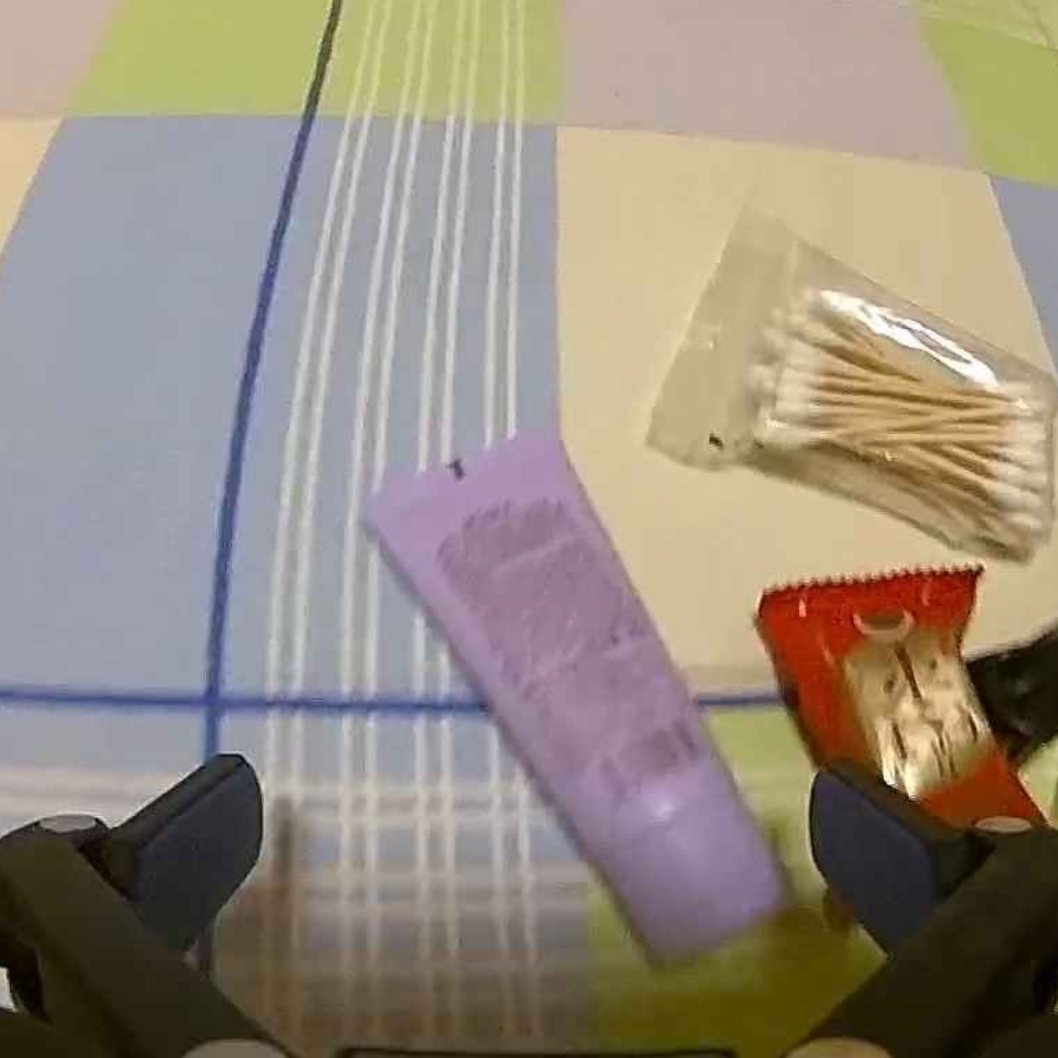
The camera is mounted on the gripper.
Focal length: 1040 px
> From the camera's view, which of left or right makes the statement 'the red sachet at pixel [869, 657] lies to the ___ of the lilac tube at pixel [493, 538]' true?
right
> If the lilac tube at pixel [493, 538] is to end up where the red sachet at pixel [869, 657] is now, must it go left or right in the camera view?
right
